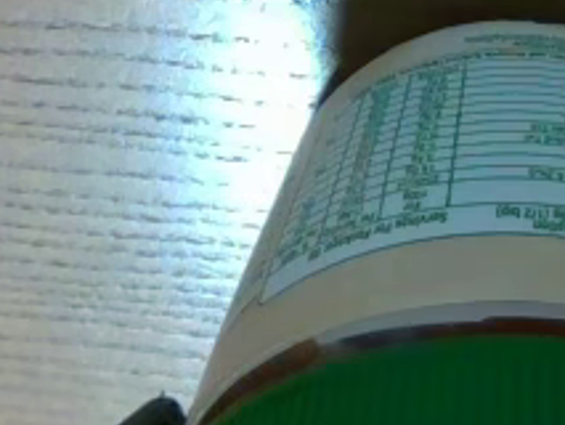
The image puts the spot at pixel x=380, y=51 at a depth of twelve centimetres.
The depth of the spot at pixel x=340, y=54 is twelve centimetres.
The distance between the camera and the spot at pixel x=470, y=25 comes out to eleven centimetres.
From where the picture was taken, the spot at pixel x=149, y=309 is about sixteen centimetres away.
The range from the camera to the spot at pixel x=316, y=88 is thirteen centimetres.
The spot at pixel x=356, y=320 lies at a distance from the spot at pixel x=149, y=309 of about nine centimetres.
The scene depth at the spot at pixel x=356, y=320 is seven centimetres.
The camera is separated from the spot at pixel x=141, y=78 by thirteen centimetres.
